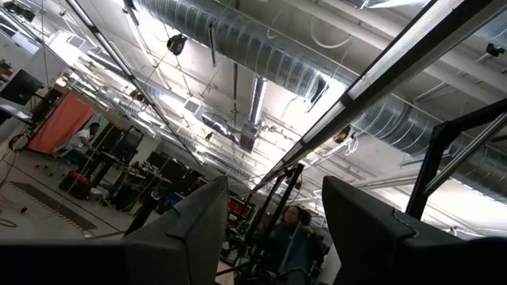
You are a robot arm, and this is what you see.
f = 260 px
the orange-red panel width ... 0.6 m
measured distance the orange-red panel at x=59, y=123 to the person at x=83, y=138 ... 0.6 m
the orange-red panel overall length ... 1.3 m
the person depth from viewpoint ... 5.2 m
the orange-red panel depth estimate ... 5.2 m
